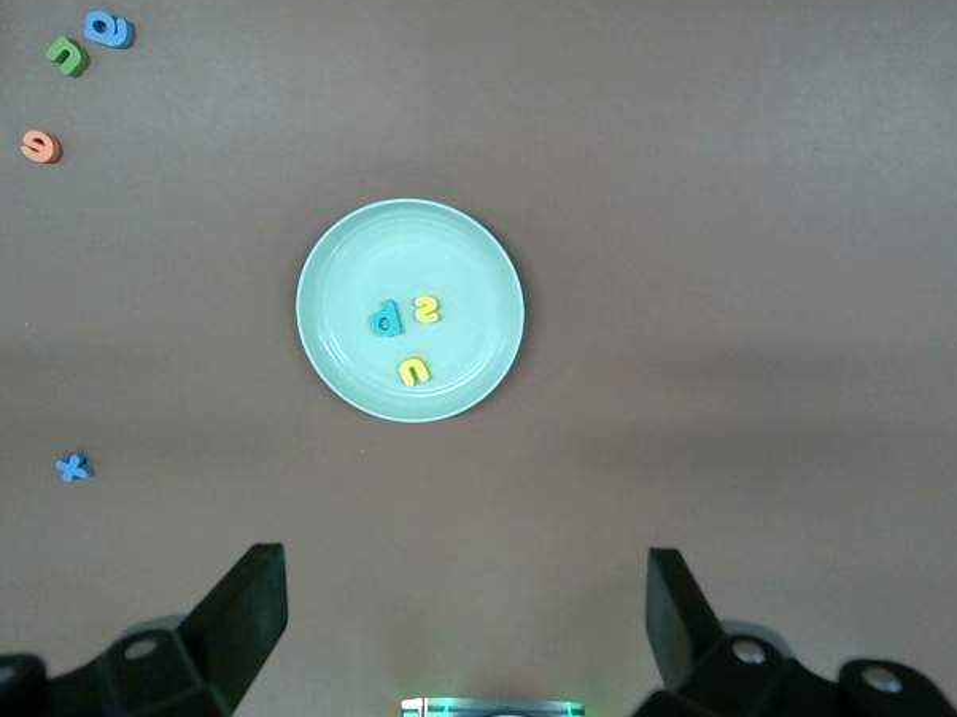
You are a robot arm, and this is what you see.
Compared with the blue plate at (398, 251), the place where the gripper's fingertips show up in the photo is lower.
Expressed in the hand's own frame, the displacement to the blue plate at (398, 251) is 86 mm to the left, 91 mm up and 392 mm forward.
